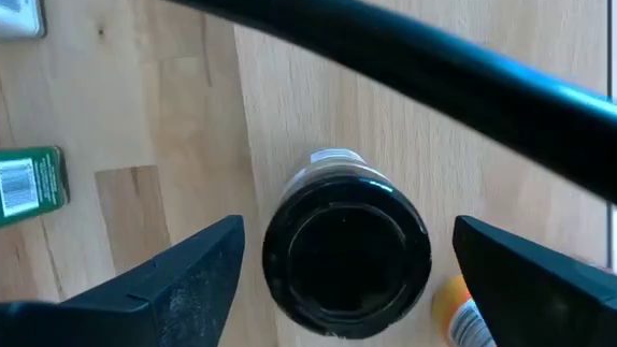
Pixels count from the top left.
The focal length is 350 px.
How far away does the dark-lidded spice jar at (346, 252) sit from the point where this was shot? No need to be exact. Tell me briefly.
Estimated at 89 mm.

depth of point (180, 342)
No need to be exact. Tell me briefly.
Point (180, 342) sits about 68 mm away.

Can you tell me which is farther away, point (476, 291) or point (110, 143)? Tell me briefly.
Point (110, 143).

